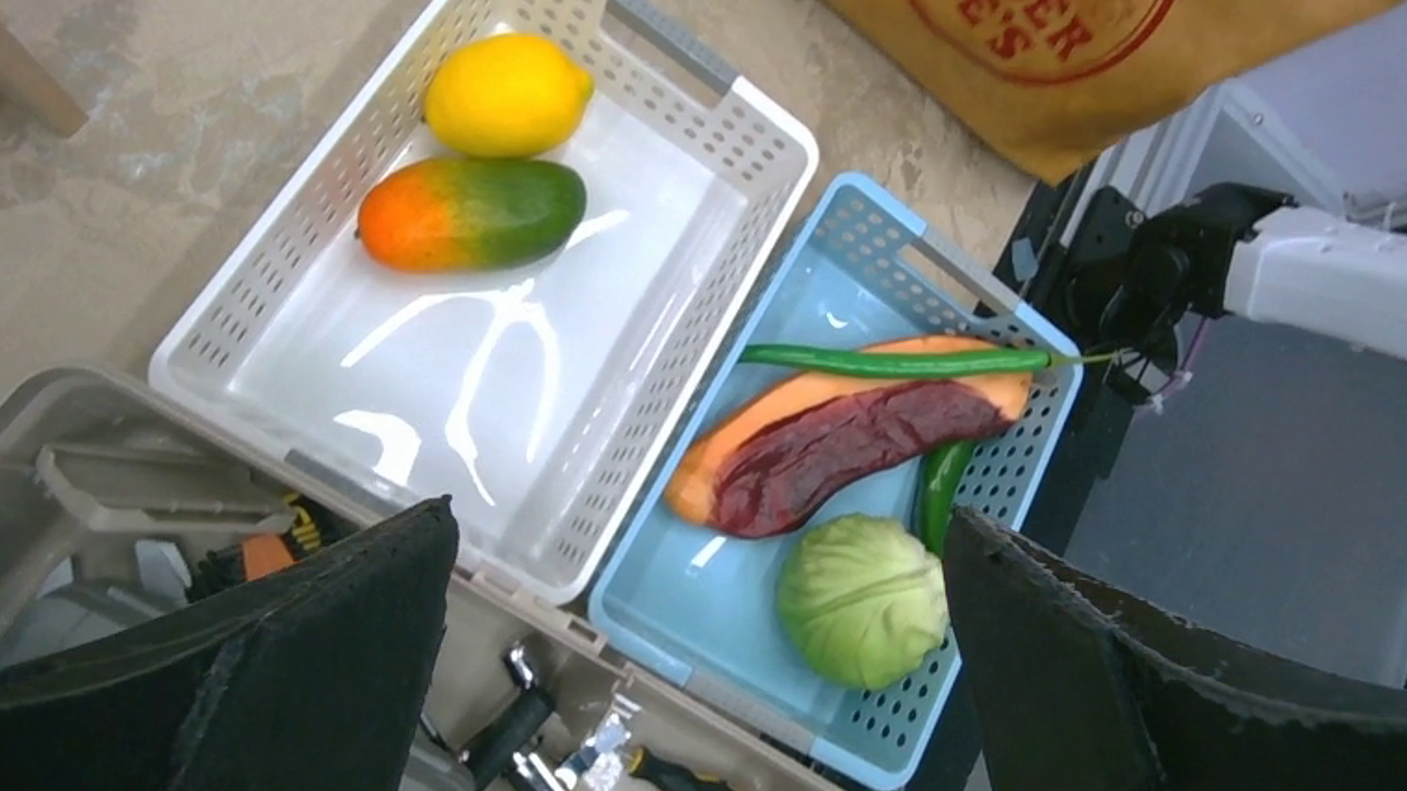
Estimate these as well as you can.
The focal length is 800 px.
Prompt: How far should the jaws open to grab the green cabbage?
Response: 9cm

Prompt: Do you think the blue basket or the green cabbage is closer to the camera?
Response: the green cabbage

